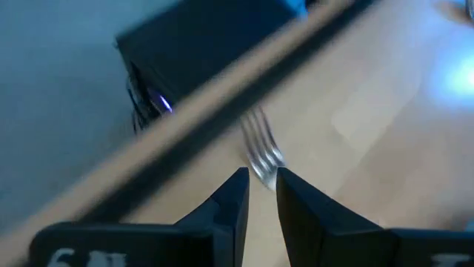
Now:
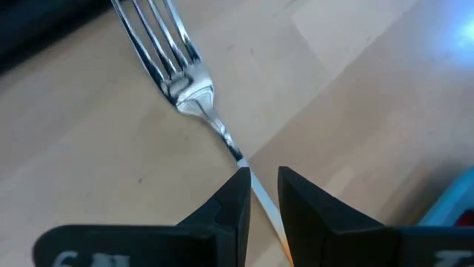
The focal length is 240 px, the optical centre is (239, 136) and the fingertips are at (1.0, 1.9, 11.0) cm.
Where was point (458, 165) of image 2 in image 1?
[469, 212]
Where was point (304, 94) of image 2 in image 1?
[343, 171]
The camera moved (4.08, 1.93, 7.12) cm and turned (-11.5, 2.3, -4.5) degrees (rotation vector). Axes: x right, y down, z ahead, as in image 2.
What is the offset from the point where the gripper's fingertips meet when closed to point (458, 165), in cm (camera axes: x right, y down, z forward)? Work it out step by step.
In image 1: (469, 212)
Lens distortion: small
With the camera's turn undone = (469, 212) rotated by (11.5, -2.3, 4.5) degrees = (437, 176)
Parallax in x = 437 - 458 = -21 px
Pixels from centre = 437 - 239 = 198 px
Depth = (focal length * move right - pixels from centre * move ahead) / parallax = (240 * 4.08 - 198 * 7.12) / (-21) = (979.2 - 1409.76) / (-21) = -430.56 / (-21) = 20.5 cm
Right of the camera ≈ 19.0 cm
Down from the camera ≈ 2.5 cm
From the fingertips = (right, down, depth) - fingertips = (19.0, 2.5, 20.5) - (1.0, 1.9, 11.0) = (18.0, 0.6, 9.5) cm
Between the fingers? no
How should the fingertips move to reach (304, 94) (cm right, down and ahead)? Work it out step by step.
In image 1: (343, 171)
Lens distortion: small
With the camera's turn undone = (343, 171) rotated by (11.5, -2.3, 4.5) degrees = (329, 130)
Parallax in y = 130 - 94 = 36 px
Pixels from centre = 130 - 136 = -6 px
Depth = (focal length * move down - pixels from centre * move ahead) / parallax = (240 * 1.93 - (-6) * 7.12) / 36 = (463.2 - (-42.72)) / 36 = 505.92 / 36 = 14.1 cm
Right of the camera = (x - centre x) * depth / focal length = (304 - 239) * 14.1 / 240 = 3.8 cm
Down from the camera = (y - centre y) * depth / focal length = (94 - 136) * 14.1 / 240 = -2.5 cm
From the fingertips = (right, down, depth) - fingertips = (3.8, -2.5, 14.1) - (1.0, 1.9, 11.0) = (2.8, -4.4, 3.1) cm
Between the fingers? no
